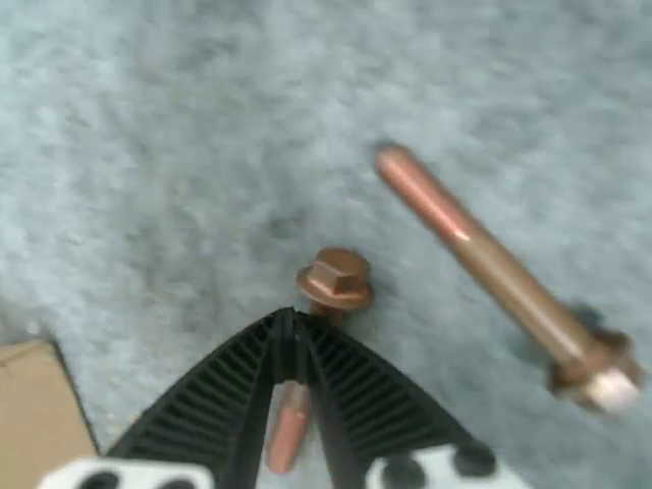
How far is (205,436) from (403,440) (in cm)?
3.7

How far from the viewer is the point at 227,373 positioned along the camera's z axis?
3.94 inches

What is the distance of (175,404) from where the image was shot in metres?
0.091

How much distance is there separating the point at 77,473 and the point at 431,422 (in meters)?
0.062

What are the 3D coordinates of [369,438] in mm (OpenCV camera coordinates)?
(10, 37, 87)

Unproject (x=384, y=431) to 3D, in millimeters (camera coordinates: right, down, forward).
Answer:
(13, 36, 88)

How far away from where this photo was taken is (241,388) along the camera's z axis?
0.320ft

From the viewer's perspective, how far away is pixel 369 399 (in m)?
0.094

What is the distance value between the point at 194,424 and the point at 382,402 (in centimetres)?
3.7

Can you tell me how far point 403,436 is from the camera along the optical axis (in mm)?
87

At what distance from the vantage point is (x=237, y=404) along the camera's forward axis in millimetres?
92

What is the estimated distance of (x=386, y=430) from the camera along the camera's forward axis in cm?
8.9

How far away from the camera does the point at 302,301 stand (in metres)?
0.149

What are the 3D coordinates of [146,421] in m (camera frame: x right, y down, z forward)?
(-0.032, 0.034, 0.087)

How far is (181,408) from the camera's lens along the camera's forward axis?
90mm

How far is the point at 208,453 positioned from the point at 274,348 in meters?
0.036
